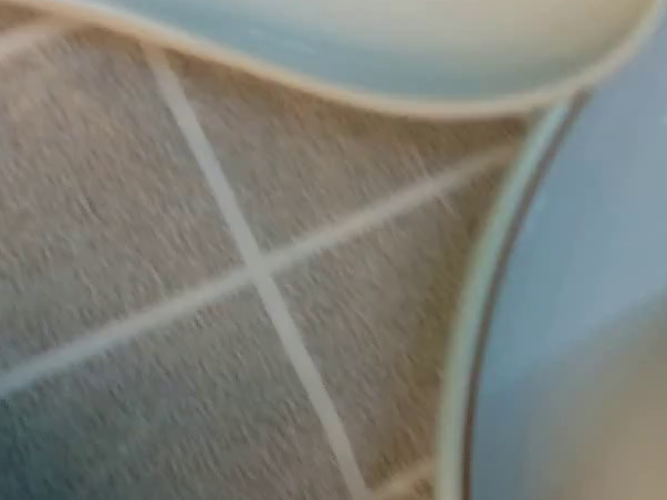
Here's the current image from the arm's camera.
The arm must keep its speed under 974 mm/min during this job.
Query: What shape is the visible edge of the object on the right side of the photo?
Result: A curved arc
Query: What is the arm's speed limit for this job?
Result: 974 mm/min
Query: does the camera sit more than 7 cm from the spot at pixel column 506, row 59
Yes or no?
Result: Yes
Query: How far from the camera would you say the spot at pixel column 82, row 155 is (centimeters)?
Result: About 13.4 cm
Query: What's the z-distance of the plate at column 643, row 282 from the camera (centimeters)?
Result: About 14.2 cm
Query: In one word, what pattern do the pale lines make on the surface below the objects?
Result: Grid
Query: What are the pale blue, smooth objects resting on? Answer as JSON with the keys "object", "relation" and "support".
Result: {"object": "pale blue smooth objects", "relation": "on", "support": "brownish surface with pale crossing lines"}
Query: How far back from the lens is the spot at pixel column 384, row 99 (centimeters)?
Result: About 13.0 cm
